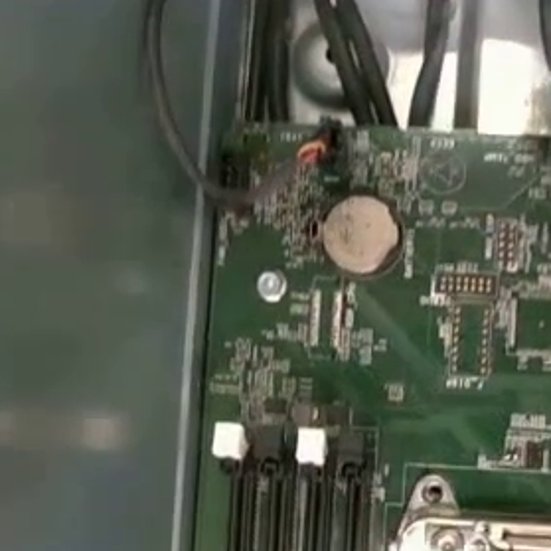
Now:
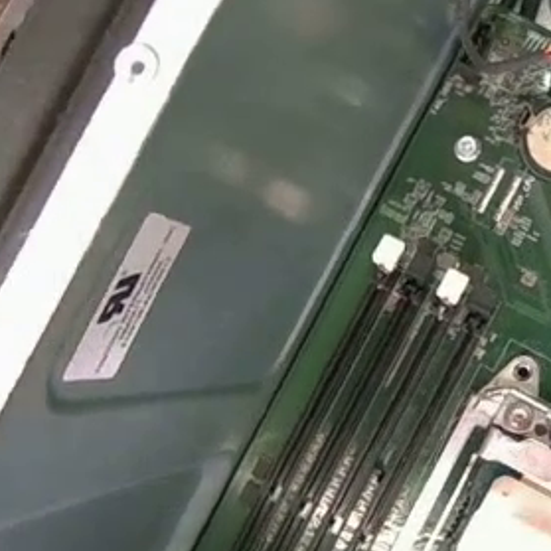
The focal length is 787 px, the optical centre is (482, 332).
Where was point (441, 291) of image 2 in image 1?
[301, 457]
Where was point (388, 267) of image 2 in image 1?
[235, 455]
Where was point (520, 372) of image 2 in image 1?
[431, 492]
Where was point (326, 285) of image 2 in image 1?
[188, 495]
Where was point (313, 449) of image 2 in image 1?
out of view
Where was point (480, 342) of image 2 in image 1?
[375, 482]
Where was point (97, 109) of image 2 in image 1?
out of view
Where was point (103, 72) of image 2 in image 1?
out of view
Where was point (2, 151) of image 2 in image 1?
out of view
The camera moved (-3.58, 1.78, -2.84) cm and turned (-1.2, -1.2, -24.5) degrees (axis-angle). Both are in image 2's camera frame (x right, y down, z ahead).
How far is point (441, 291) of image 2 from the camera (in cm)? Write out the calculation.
Same point in image 1: (301, 457)
Lens distortion: small
With the camera's turn undone = (301, 457) rotated by (1.2, 1.2, 24.5) degrees = (286, 358)
Shift in x = 286 - 441 = -155 px
Pixels from centre = 286 - 482 = -196 px
Depth = (focal length · move right - pixels from centre · move ahead) / shift = (787 · (-3.58) - (-196) · (-2.84)) / (-155) = (-2817.46 - 556.64) / (-155) = -3374.1 / (-155) = 21.8 cm
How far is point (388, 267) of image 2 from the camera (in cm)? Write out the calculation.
Same point in image 1: (235, 455)
Lens distortion: small
With the camera's turn undone = (235, 455) rotated by (1.2, 1.2, 24.5) degrees = (228, 329)
Shift in x = 228 - 388 = -160 px
Pixels from centre = 228 - 482 = -254 px
Depth = (focal length · move right - pixels from centre · move ahead) / shift = (787 · (-3.58) - (-254) · (-2.84)) / (-160) = (-2817.46 - 721.36) / (-160) = -3538.82 / (-160) = 22.1 cm
